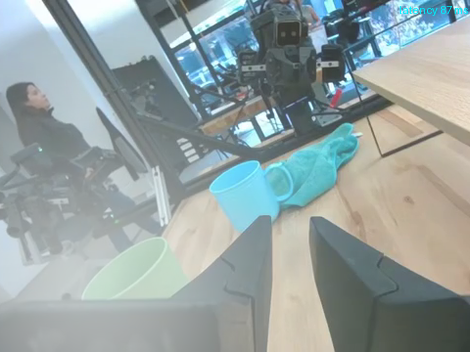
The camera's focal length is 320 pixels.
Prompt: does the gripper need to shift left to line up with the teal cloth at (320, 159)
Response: No

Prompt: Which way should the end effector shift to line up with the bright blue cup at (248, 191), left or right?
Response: Left

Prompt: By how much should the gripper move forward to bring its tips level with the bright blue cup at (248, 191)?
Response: 324 millimeters

